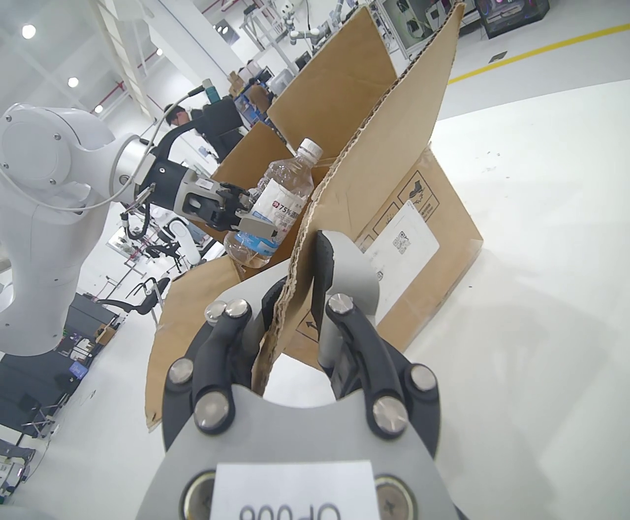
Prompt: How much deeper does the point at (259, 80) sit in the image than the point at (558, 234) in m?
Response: 4.90

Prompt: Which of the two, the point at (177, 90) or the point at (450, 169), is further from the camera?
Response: point at (177, 90)

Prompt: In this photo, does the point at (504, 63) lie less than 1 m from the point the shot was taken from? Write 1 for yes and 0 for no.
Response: 0

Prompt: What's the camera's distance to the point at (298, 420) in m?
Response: 0.06

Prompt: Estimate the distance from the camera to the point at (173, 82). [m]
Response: 5.38

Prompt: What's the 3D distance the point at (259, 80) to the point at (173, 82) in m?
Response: 2.12

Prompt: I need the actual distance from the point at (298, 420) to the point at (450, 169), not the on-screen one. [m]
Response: 0.51

